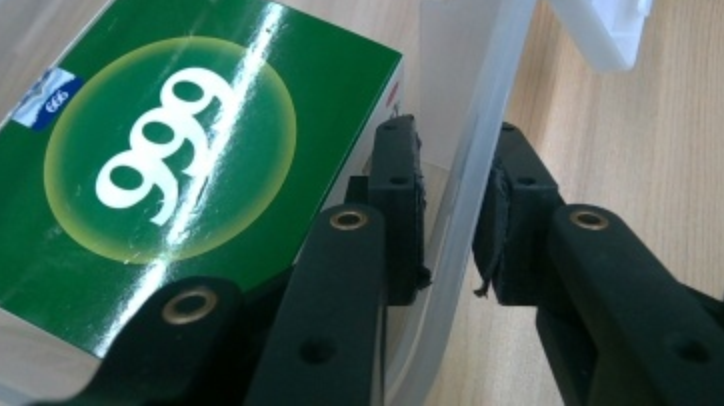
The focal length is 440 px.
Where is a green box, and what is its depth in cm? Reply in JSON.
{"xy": [179, 147], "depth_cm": 10.1}
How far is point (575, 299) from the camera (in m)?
0.065
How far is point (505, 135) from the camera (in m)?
0.098
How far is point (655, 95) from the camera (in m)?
0.198
